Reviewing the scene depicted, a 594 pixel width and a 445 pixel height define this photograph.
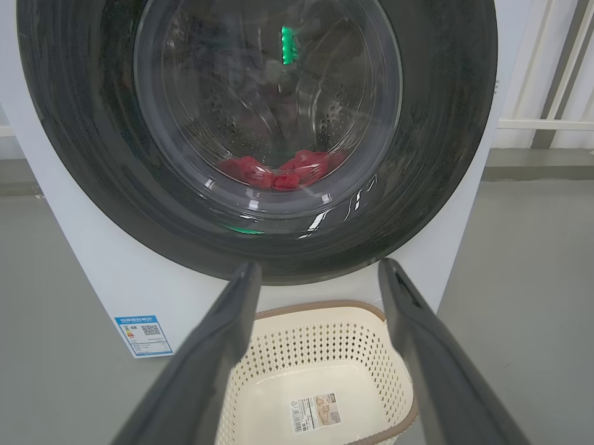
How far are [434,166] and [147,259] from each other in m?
0.403

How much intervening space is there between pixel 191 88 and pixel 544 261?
92.6cm

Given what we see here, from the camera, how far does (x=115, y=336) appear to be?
0.623m

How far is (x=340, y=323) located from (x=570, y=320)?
52.6cm

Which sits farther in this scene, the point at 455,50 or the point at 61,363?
the point at 61,363

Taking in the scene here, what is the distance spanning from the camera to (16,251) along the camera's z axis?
0.869 metres

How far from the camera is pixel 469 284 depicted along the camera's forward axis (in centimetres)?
69.7

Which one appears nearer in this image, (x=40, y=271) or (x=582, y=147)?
(x=40, y=271)

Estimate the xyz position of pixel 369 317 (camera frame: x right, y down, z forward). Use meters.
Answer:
(0.120, 0.159, 0.494)

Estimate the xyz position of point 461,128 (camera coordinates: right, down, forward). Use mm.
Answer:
(186, -107, 322)

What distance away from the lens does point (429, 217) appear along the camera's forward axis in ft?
1.263

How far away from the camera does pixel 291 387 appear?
0.519 m

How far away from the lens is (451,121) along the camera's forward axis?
1.052 feet

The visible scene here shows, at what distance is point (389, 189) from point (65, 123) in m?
0.355

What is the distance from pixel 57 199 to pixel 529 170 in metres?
1.493

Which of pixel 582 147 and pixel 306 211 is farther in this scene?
pixel 582 147

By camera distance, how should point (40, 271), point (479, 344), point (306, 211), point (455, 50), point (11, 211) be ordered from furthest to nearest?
point (11, 211) → point (40, 271) → point (479, 344) → point (306, 211) → point (455, 50)

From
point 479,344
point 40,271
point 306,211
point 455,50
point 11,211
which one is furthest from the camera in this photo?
point 11,211

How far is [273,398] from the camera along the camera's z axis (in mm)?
508

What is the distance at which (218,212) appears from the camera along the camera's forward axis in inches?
15.83

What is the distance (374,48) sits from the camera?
1.099 feet

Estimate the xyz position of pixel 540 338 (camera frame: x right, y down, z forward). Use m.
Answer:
(0.493, 0.238, 0.562)

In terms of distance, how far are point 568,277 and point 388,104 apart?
73.4 centimetres
